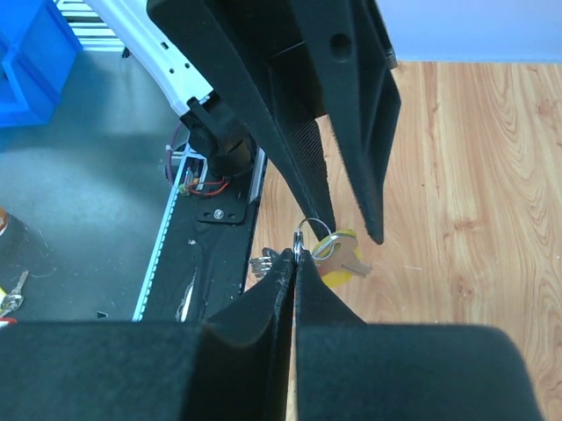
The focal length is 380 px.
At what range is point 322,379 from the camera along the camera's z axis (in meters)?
0.030

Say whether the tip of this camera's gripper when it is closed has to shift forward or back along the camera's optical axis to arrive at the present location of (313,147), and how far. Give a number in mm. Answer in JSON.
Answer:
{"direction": "forward", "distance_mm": 34}

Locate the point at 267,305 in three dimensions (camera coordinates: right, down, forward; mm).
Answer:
(-3, 22, 88)

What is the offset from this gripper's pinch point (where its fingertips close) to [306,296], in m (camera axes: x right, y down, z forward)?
(0.000, 0.003, -0.055)

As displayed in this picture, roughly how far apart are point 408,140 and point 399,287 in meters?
0.233

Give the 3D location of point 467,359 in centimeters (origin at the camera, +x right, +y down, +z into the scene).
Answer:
(1.6, 1.2, 3.0)

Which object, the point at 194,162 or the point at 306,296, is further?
the point at 194,162

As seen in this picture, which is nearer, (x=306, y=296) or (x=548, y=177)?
(x=306, y=296)

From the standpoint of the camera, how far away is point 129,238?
21.27 inches

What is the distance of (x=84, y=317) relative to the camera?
493 millimetres

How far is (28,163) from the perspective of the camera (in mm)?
632

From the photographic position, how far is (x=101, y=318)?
0.508 metres

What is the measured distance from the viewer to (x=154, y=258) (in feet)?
1.704

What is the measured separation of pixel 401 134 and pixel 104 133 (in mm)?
481

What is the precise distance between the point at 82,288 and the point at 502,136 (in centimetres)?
63.4

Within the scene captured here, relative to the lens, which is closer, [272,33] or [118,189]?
[272,33]

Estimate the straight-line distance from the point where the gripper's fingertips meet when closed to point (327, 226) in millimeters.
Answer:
26

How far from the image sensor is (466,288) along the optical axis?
44.8 centimetres

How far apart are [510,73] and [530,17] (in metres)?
0.105

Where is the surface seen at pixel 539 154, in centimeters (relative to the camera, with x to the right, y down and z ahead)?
(38.2, -8.2, 52.4)

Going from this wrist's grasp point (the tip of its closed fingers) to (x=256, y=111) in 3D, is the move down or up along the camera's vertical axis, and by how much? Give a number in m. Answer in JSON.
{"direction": "up", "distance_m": 0.058}

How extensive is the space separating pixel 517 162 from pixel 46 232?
0.687 m

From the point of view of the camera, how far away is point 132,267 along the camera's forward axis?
51.7 centimetres

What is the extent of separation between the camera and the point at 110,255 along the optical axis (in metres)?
0.531

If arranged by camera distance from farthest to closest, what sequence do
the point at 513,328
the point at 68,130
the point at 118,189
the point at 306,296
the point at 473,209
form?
1. the point at 68,130
2. the point at 118,189
3. the point at 473,209
4. the point at 513,328
5. the point at 306,296

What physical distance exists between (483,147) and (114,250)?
550 mm

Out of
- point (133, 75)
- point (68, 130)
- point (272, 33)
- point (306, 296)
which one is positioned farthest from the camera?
point (133, 75)
